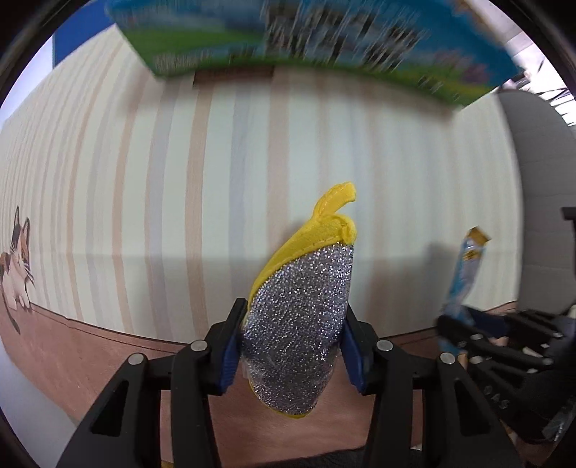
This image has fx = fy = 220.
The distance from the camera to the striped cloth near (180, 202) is 0.176 metres.
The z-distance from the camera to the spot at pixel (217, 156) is 0.177 metres.
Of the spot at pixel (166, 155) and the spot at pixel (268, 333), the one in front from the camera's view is the spot at pixel (268, 333).
